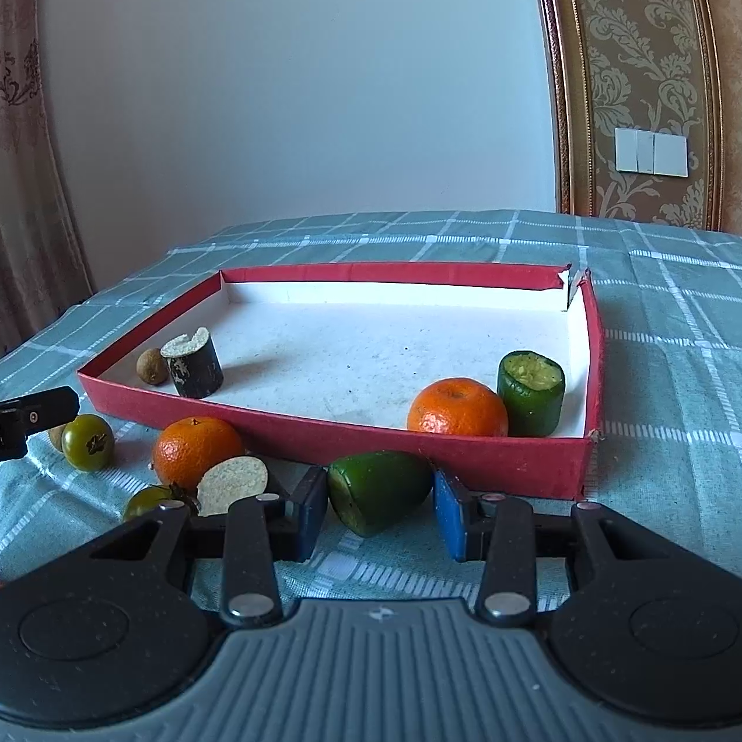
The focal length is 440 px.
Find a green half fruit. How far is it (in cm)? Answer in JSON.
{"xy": [373, 487], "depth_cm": 13.1}
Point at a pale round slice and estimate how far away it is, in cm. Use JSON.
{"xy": [233, 479], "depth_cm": 15.9}
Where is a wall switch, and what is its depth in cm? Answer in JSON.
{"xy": [671, 161], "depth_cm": 65.7}
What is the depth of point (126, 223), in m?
0.95
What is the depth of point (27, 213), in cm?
79.9
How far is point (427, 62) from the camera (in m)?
0.69
